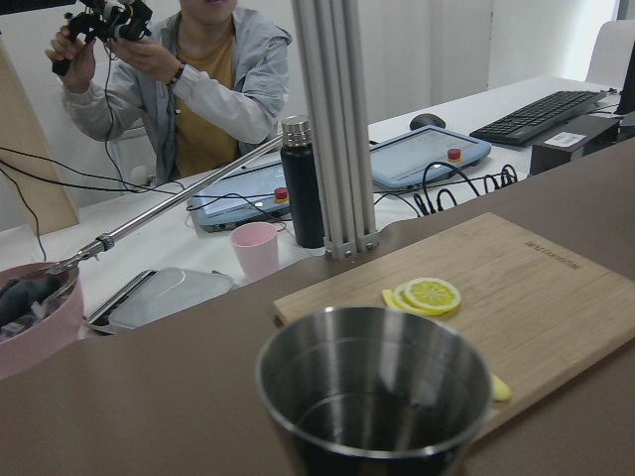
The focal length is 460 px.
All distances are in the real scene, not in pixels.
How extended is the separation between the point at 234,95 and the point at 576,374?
0.944 metres

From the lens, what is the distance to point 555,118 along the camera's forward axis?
3.790 feet

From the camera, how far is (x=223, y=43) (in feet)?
3.869

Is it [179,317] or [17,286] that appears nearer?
[179,317]

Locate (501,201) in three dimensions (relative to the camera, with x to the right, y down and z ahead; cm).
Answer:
(27.1, -5.7, 68.0)

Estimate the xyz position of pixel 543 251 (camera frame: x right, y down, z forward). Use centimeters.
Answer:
(26.3, 1.3, 54.0)

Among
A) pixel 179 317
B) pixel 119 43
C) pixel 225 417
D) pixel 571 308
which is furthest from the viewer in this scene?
pixel 119 43

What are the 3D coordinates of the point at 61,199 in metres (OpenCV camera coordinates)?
(-0.550, -0.088, 0.987)

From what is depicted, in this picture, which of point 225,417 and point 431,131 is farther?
point 431,131

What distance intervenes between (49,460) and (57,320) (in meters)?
0.235

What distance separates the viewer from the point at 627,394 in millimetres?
384

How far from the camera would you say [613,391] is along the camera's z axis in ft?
1.271

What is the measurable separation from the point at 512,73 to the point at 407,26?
0.598 meters

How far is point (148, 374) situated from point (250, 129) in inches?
31.42

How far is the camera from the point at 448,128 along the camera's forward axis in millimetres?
1257

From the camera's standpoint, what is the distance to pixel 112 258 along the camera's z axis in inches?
34.80

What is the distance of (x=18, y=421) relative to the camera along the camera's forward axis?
435 millimetres

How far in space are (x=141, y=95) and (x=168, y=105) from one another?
0.078 metres

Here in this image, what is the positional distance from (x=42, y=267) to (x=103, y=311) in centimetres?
11.3

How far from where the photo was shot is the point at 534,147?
3.079 feet

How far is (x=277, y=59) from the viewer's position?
1.183 metres

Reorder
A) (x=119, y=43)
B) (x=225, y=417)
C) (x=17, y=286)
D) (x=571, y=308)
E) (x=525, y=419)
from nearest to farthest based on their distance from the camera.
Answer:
(x=525, y=419), (x=225, y=417), (x=571, y=308), (x=17, y=286), (x=119, y=43)

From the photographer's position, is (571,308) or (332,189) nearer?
(571,308)
